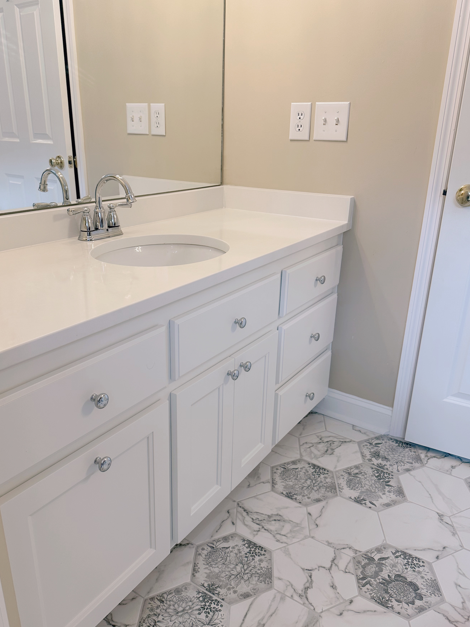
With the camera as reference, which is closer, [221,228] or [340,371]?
[221,228]

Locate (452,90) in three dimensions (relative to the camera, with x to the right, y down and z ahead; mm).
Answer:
(649, -665, 1540)

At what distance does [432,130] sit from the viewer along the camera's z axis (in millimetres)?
1604

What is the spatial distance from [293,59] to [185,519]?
1.51 meters

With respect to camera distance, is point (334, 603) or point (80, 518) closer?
point (80, 518)

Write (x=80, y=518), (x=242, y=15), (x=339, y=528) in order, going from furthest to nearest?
(x=242, y=15) > (x=339, y=528) > (x=80, y=518)

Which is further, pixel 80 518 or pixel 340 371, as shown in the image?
pixel 340 371

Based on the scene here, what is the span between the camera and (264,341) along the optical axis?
4.68 feet

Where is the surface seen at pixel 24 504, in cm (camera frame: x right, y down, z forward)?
(-33, 30, 79)

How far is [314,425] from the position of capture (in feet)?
6.60

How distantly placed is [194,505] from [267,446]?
404 mm

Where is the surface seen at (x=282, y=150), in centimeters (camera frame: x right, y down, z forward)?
(17, -60, 186)

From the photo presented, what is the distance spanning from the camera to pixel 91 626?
1.00 meters

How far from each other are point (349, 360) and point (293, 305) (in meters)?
0.55

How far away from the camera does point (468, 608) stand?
4.04 feet

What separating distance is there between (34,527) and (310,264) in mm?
1092

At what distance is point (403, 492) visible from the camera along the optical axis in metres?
1.64

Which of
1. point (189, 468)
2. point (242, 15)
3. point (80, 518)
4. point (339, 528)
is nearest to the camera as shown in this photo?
point (80, 518)

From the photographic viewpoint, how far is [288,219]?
1806 millimetres

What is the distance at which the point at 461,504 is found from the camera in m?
1.59

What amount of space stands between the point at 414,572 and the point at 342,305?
36.8 inches

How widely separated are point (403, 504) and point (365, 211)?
0.98m

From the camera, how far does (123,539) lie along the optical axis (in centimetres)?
104
